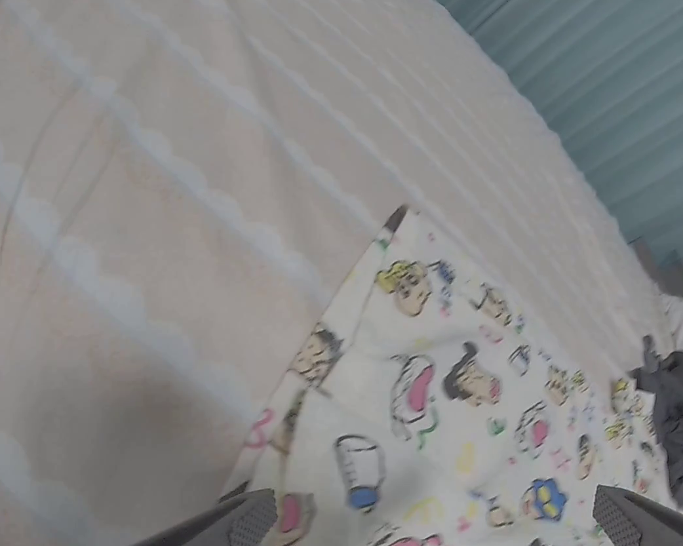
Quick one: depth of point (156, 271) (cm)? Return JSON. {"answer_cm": 15.4}
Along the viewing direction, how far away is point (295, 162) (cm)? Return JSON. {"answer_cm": 23.7}
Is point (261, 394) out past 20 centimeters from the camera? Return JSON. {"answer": false}
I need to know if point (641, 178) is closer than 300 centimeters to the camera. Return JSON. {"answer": true}
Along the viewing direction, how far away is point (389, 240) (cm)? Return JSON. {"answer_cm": 24.9}
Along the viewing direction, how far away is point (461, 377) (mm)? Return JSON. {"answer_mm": 215}
